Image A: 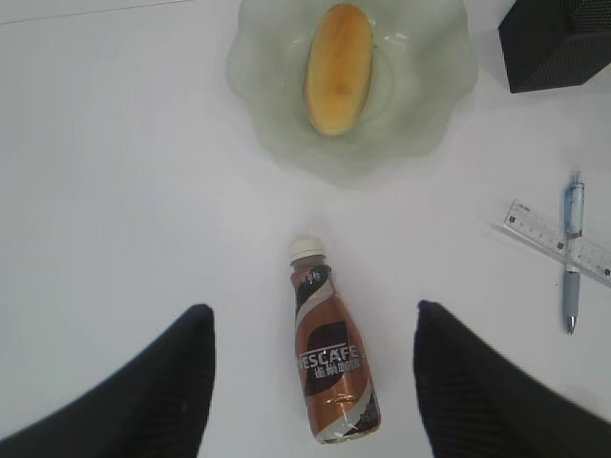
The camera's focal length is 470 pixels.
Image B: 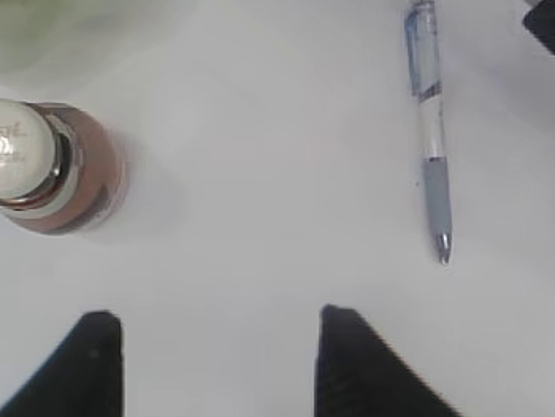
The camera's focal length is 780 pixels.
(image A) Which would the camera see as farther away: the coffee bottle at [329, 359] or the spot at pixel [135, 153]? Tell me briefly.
Probably the spot at pixel [135, 153].
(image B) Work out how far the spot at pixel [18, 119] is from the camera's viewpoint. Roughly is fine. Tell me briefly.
Its depth is about 9 inches.
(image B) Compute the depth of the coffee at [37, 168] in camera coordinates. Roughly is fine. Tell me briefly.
That's 10 inches.
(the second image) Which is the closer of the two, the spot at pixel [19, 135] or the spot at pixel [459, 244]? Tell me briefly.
Closer: the spot at pixel [19, 135]
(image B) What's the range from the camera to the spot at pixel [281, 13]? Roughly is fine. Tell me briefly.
Roughly 16 inches.
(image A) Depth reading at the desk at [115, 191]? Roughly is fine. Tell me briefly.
The desk at [115, 191] sits about 18 inches away.
